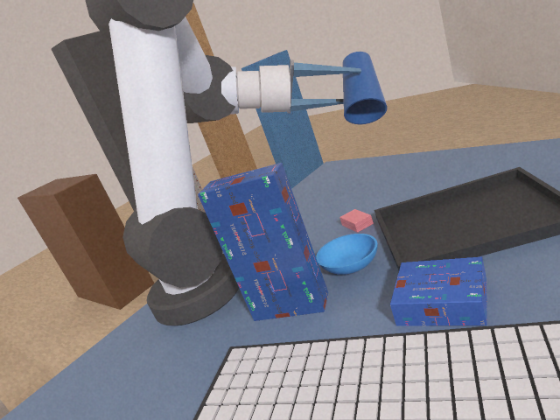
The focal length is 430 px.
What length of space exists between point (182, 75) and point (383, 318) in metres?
0.457

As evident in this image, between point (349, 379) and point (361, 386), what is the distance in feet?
0.048

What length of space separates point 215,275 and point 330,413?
0.302 meters

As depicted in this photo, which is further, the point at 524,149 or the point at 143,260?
the point at 524,149

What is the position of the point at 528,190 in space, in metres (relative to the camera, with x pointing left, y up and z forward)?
(-0.346, 0.027, 0.601)

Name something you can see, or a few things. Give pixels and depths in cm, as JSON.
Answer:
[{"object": "cup", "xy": [362, 90], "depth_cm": 73.9}, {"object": "bowl", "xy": [347, 254], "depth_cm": 60.8}, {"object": "box", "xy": [266, 242], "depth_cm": 48.9}]

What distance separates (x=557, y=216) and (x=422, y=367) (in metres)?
0.292

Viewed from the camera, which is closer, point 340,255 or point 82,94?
point 340,255

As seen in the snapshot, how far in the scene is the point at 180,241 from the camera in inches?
22.23

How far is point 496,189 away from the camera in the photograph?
0.635 m

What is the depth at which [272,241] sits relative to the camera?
0.486 meters

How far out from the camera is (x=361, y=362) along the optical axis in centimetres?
40.2

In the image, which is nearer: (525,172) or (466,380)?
(466,380)

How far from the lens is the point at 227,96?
29.09 inches

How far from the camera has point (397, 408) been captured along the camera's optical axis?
342mm

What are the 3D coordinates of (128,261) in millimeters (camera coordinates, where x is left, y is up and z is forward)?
(920, -310, 2622)

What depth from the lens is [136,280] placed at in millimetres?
2664

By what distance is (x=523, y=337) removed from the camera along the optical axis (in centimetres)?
36.2
